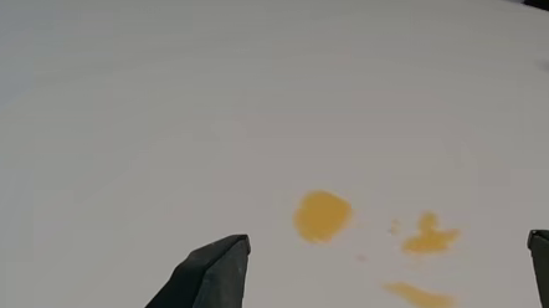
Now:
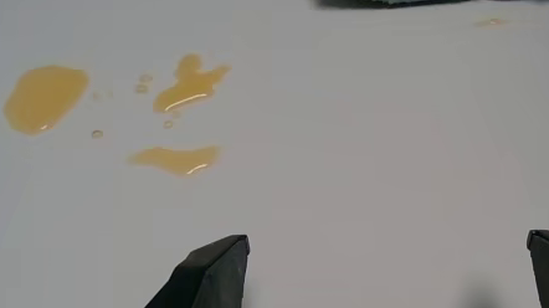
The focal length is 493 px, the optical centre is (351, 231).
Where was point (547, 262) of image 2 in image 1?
on the gripper
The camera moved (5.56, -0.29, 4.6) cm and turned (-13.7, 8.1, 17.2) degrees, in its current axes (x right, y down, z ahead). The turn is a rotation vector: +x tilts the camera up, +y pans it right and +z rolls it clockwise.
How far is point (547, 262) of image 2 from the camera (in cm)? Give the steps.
Same point in image 1: it moves with the camera, so can't triangulate
Estimated depth ≈ 11.5 cm
